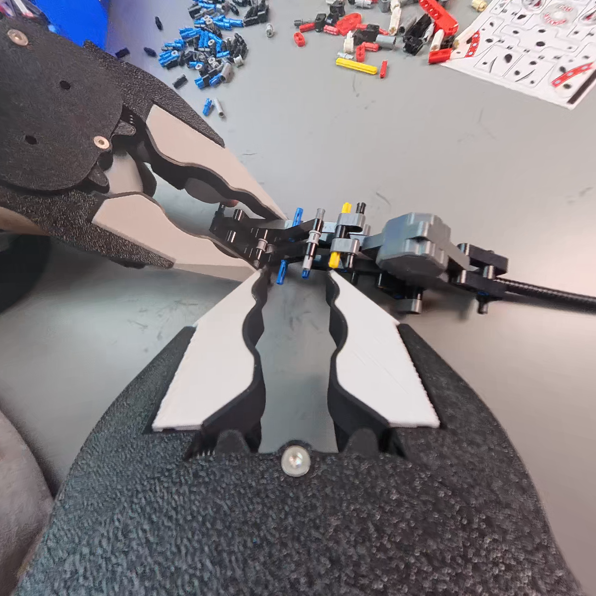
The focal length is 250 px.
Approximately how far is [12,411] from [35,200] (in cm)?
19.6

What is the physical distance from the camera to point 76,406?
19.3 centimetres

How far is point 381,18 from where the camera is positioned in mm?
237

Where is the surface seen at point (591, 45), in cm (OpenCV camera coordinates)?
(21.7, -18.7, 18.7)

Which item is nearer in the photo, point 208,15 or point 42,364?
point 42,364

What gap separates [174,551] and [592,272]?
227 mm

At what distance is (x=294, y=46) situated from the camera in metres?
0.25

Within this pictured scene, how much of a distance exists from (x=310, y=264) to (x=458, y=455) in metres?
0.11

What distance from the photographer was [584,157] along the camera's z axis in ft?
0.55

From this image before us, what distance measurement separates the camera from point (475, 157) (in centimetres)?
18.2

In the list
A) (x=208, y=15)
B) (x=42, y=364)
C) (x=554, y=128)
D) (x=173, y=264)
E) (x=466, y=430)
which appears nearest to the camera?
(x=466, y=430)

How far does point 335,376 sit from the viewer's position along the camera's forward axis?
0.07 metres

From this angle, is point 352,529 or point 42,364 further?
point 42,364

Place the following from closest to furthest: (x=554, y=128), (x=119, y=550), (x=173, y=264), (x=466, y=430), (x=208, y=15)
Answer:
1. (x=119, y=550)
2. (x=466, y=430)
3. (x=173, y=264)
4. (x=554, y=128)
5. (x=208, y=15)

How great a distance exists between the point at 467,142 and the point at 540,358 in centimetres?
15.6

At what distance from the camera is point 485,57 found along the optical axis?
0.20m

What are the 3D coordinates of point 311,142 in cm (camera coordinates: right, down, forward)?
(1.1, -13.2, 21.5)

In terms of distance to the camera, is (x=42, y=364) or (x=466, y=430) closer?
(x=466, y=430)

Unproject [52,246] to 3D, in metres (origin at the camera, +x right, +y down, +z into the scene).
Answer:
(-0.235, -0.050, 0.243)

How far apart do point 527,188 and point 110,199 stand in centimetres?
25.2

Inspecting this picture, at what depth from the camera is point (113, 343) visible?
201 millimetres

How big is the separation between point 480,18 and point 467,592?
1.163 ft

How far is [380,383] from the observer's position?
0.238 feet
